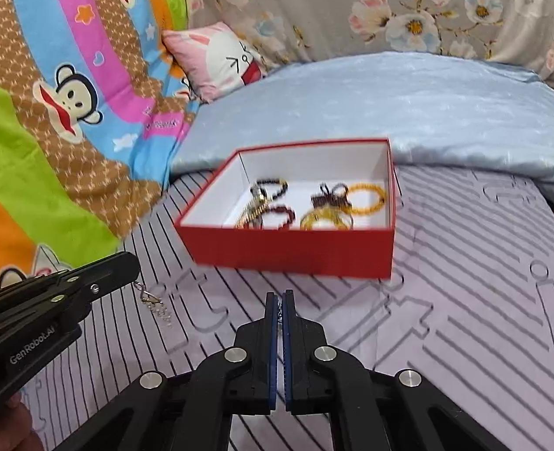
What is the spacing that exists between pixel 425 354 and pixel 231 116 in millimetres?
665

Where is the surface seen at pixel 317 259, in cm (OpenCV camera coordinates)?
(3.8, 3.1, 25.1)

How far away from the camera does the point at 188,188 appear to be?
19.50 inches

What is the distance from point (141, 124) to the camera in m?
0.589

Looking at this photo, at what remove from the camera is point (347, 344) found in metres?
0.206

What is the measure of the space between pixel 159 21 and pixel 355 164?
0.898 metres

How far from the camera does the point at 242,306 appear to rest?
10.36 inches

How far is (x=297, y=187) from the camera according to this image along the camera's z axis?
0.405m

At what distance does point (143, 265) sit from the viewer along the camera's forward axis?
1.153 feet

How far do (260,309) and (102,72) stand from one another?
699 mm

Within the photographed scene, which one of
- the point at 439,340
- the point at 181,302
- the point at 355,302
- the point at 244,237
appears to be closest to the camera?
the point at 439,340

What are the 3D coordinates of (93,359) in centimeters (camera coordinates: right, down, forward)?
(-22.4, 15.9, 24.3)

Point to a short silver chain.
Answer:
(155,304)

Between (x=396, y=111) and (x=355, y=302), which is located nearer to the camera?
(x=355, y=302)

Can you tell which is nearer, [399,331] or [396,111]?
[399,331]

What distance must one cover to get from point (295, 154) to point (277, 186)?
60 mm

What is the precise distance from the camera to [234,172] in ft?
1.330

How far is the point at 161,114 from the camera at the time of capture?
26.66 inches
